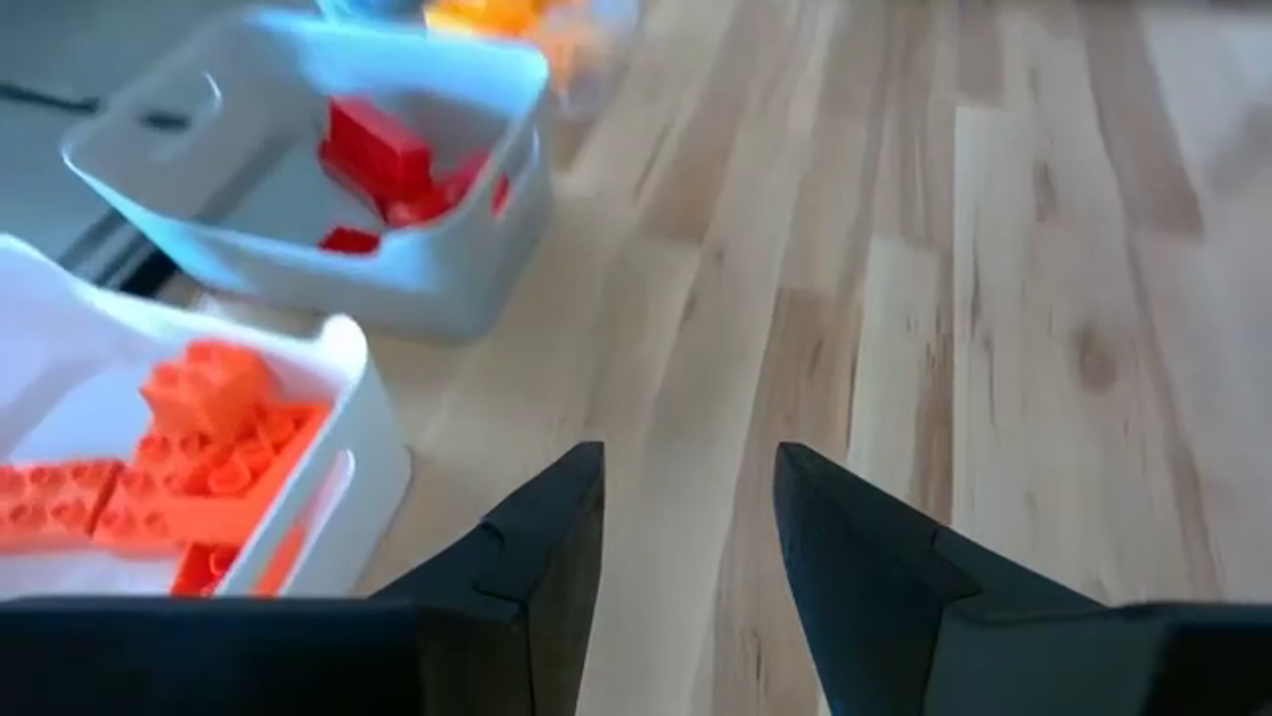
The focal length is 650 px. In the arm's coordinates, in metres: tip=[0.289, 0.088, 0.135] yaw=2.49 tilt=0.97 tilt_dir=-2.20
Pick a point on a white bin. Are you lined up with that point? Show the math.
White bin: pixel (223, 189)
Going straight down, the gripper lands at: (687, 658)
Offset right in the picture ≈ -0.250 m
Offset up in the picture ≈ 0.239 m
Picture right, in the arm's axes = (cos(yaw), sin(yaw)) = (cos(2.49), sin(2.49)) = (-0.795, 0.606)
Picture up, in the arm's axes = (-sin(yaw), cos(yaw)) = (-0.606, -0.795)
Move = offset right * picture right + offset up * picture up = -0.250 * (-0.795, 0.606) + 0.239 * (-0.606, -0.795) = (0.054, -0.342) m
Target = tip + move = (0.289, 0.088) + (0.054, -0.342) = (0.343, -0.254) m
Distance to move = sqrt(0.054^2 + (-0.342)^2) = 0.346 m
Lined up (within 0.02 m)? 0.346 >= 0.02, so no
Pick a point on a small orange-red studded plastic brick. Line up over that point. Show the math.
Small orange-red studded plastic brick: pixel (54, 494)
Going straight down, the gripper lands at: (687, 658)
Offset right in the picture ≈ -0.244 m
Offset up in the picture ≈ 0.054 m
Picture right, in the arm's axes = (cos(yaw), sin(yaw)) = (cos(2.49), sin(2.49)) = (-0.795, 0.606)
Picture up, in the arm's axes = (-sin(yaw), cos(yaw)) = (-0.606, -0.795)
Move = offset right * picture right + offset up * picture up = -0.244 * (-0.795, 0.606) + 0.054 * (-0.606, -0.795) = (0.161, -0.191) m
Target = tip + move = (0.289, 0.088) + (0.161, -0.191) = (0.450, -0.103) m
Distance to move = sqrt(0.161^2 + (-0.191)^2) = 0.250 m
Lined up before the move (within 0.02 m)? 0.250 >= 0.02, so no
